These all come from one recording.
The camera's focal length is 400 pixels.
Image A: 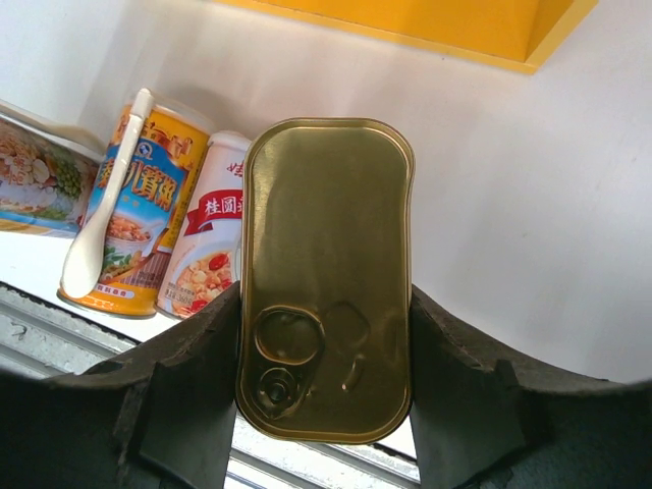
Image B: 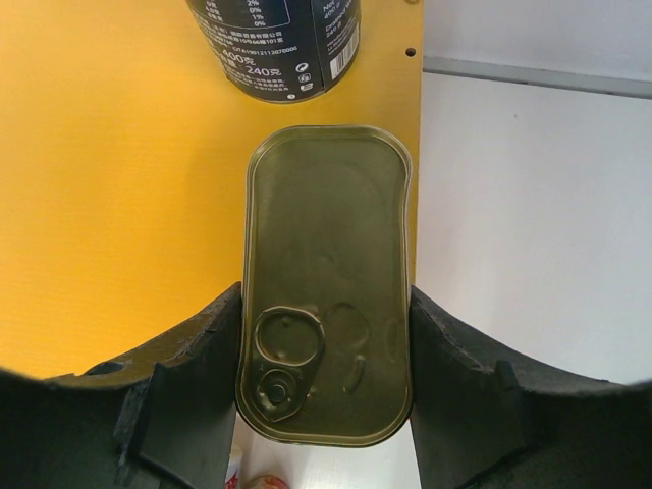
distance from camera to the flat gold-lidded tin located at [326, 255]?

12.7cm

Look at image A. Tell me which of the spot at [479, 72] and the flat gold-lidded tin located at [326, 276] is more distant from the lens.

the spot at [479, 72]

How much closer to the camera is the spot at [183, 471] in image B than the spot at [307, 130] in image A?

5.1cm

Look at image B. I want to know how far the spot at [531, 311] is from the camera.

50.5cm

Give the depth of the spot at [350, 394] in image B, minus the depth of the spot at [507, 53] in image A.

-17.8cm

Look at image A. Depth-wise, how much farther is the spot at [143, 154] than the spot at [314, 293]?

12.6cm

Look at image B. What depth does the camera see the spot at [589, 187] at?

53.3cm

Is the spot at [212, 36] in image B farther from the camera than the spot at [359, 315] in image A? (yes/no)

yes

